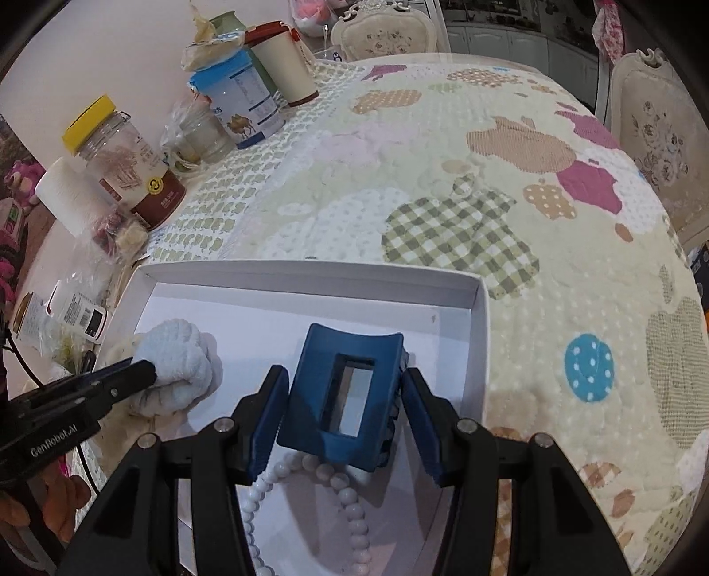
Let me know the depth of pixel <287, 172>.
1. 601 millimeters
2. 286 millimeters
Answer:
2.
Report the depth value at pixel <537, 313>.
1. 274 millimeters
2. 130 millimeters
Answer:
2.
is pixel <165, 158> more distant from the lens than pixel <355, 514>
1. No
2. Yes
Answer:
2.
